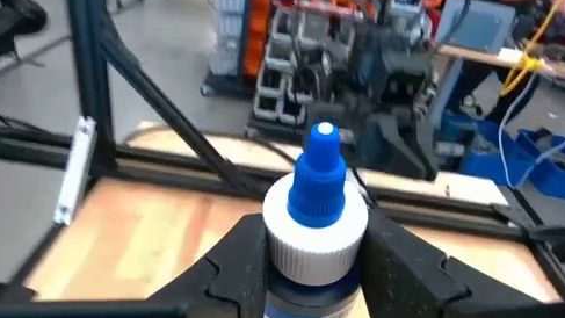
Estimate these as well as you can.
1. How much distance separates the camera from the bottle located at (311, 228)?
In camera coordinates, the bottle located at (311, 228) has a depth of 9.2 centimeters.
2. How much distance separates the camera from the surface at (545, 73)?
In camera coordinates, the surface at (545, 73) has a depth of 195.8 centimeters.
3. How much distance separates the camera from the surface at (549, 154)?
In camera coordinates, the surface at (549, 154) has a depth of 245.6 centimeters.
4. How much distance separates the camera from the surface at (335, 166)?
In camera coordinates, the surface at (335, 166) has a depth of 8.8 centimeters.
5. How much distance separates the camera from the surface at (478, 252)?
In camera coordinates, the surface at (478, 252) has a depth of 60.4 centimeters.
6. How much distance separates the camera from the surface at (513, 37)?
In camera coordinates, the surface at (513, 37) has a depth of 207.1 centimeters.
